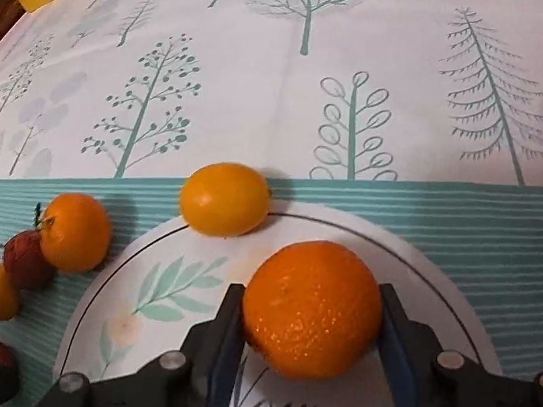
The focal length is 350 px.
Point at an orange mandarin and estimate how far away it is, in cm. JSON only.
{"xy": [313, 310], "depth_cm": 9.2}
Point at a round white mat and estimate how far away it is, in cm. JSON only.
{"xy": [171, 267], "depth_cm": 14.7}
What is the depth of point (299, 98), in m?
0.182
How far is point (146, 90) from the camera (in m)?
0.208
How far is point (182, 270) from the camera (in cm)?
14.5
